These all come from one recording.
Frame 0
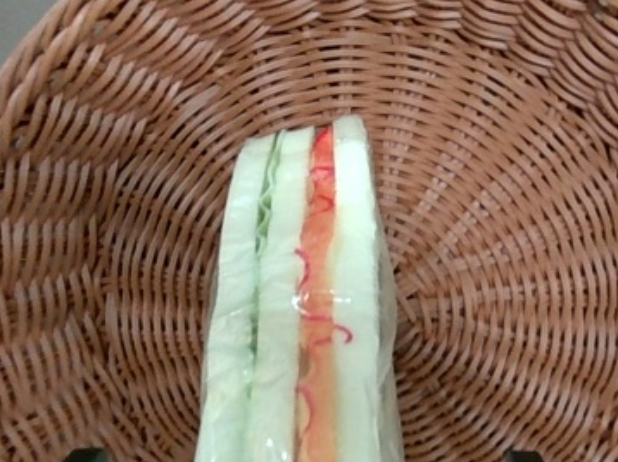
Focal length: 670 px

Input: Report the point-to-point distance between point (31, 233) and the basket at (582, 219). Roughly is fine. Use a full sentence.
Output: The direct distance between point (31, 233) and the basket at (582, 219) works out to 21 cm.
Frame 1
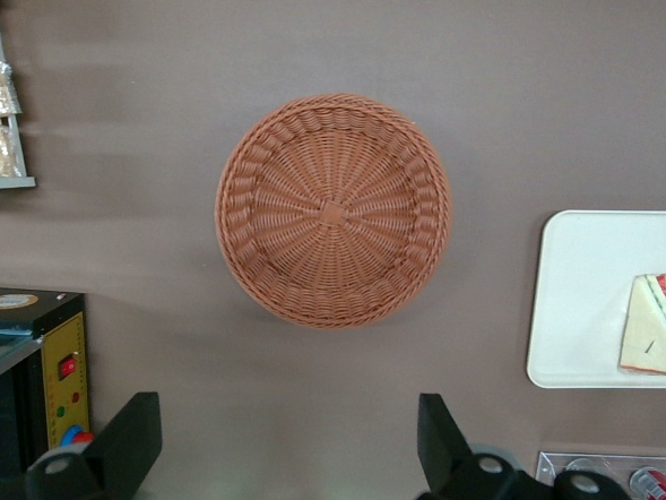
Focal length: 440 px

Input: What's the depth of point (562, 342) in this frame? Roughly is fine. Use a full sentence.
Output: From the viewpoint of this photo, point (562, 342) is 64 cm away.
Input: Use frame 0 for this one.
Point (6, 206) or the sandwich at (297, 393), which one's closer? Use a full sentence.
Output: The sandwich at (297, 393) and point (6, 206) differ in depth, and the closer of them is the sandwich at (297, 393).
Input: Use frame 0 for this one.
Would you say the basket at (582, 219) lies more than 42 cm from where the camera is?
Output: No
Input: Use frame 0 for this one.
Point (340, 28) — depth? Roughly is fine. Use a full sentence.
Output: Seen from the camera, point (340, 28) lies at a depth of 25 cm.
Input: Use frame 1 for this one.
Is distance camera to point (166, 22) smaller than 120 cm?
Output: Yes
